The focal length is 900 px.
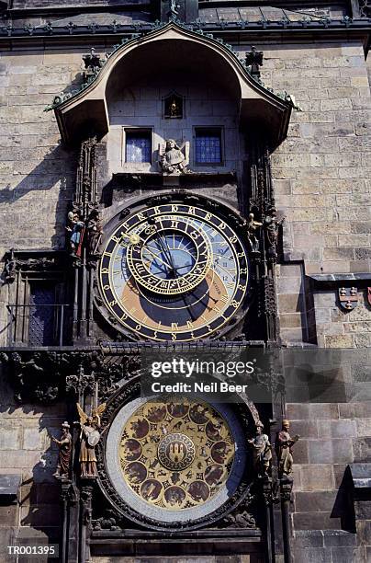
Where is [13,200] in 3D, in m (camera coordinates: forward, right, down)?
(14.05, -2.69, -1.27)

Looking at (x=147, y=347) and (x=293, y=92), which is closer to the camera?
(x=147, y=347)

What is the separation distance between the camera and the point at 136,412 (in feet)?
41.2

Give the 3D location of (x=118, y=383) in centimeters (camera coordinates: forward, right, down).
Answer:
(1248, -94, 141)

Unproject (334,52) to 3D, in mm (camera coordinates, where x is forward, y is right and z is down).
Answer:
(15211, 2521, -3855)

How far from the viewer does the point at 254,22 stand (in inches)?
599

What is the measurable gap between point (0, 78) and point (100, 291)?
440 centimetres

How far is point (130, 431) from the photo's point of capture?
1245 centimetres

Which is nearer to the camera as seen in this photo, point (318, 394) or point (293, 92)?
point (318, 394)

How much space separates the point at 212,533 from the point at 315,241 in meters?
4.63

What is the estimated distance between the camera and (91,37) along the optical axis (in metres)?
15.2

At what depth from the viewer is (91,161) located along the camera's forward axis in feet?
46.1

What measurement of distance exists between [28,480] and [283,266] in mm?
4801

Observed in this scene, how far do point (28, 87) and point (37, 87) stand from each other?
0.15 metres

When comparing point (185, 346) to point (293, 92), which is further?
point (293, 92)

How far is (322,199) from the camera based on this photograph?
13984 millimetres

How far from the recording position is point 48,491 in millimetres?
12078

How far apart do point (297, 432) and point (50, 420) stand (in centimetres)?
341

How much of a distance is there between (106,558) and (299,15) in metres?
10.1

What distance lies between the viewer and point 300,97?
14859mm

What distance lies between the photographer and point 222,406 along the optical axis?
12.6 metres
